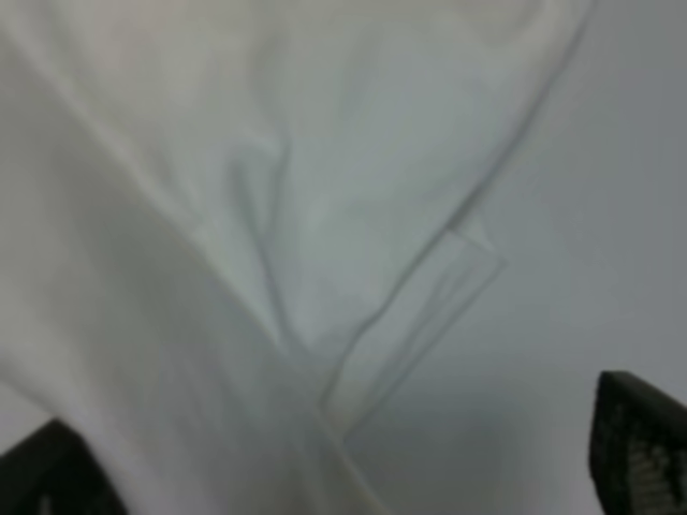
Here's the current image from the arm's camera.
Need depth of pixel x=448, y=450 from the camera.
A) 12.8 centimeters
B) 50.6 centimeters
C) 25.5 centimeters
C
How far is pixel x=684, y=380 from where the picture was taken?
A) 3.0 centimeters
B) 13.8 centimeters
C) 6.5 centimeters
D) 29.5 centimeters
D
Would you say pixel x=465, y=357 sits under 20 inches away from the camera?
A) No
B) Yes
B
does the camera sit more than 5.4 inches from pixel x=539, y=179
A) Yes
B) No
A
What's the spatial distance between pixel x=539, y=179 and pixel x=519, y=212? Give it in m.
0.014 meters.
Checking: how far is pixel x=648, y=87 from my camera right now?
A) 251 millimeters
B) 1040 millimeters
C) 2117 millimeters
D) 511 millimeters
A
